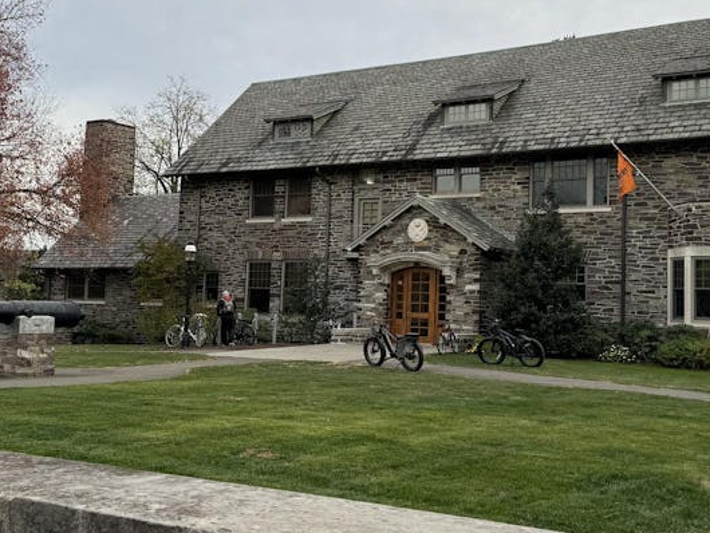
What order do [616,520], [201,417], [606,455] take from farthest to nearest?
[201,417], [606,455], [616,520]

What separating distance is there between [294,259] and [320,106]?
233 inches

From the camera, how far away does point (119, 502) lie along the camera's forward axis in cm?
293

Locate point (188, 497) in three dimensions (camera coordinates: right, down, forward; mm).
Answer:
(-559, 777, 3004)

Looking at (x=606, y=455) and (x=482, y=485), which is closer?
(x=482, y=485)

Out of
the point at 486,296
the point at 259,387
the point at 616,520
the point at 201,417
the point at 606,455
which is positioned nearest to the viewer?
the point at 616,520

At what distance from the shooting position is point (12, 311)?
12871 mm

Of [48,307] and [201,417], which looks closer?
[201,417]

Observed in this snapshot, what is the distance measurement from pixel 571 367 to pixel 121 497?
55.8ft

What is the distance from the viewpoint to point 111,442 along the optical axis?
6.99 metres

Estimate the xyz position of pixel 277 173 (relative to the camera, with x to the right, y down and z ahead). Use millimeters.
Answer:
(-2600, -3179, 29718)

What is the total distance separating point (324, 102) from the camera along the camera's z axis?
103 feet

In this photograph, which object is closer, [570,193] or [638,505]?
[638,505]

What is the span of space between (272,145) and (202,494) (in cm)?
2815

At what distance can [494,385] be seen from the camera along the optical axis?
47.0ft

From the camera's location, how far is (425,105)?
2878 centimetres

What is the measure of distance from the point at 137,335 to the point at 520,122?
16.0 meters

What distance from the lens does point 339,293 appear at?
28.0m

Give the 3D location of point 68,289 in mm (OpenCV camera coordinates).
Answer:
(-11688, 932, 36408)

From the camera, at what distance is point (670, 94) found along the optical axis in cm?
2380

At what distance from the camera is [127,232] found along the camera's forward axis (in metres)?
35.6

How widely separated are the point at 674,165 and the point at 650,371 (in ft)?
21.7

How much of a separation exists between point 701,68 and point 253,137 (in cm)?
1555
